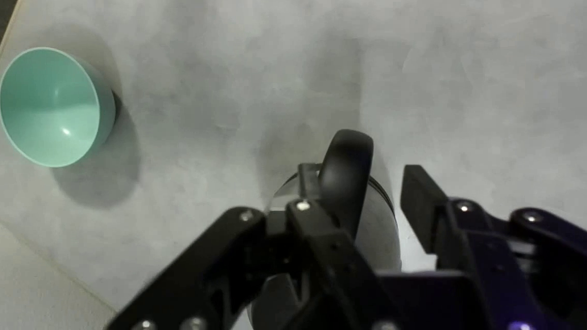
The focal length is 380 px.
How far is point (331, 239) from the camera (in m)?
0.10
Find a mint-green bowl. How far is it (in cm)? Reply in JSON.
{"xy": [48, 97], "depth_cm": 54.3}
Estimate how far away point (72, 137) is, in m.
0.56
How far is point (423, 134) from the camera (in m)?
0.46
